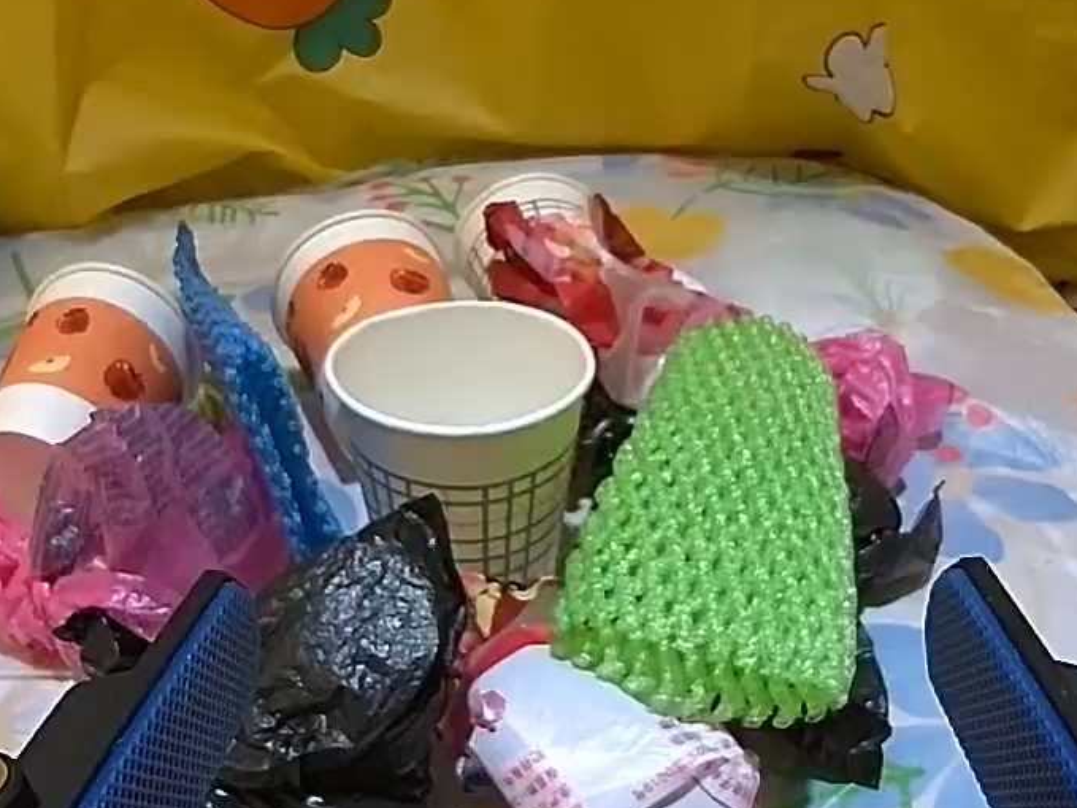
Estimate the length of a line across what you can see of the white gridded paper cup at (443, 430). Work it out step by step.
Real size ≈ 6.2 cm
Edge pixels: (327, 408), (573, 456)
Size in pixels = sqrt((573 - 327)^2 + (456 - 408)^2) = 251 px
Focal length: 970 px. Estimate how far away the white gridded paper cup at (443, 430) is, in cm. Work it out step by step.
Depth = focal length * real size / size in pixels = 970 * 6.2 / 251 = 24.0 cm
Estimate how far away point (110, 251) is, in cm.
45.3
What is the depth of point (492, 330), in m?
0.27
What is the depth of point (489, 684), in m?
0.19
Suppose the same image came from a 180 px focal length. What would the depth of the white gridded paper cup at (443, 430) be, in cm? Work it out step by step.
Depth = focal length * real size / size in pixels = 180 * 6.2 / 251 = 4.4 cm
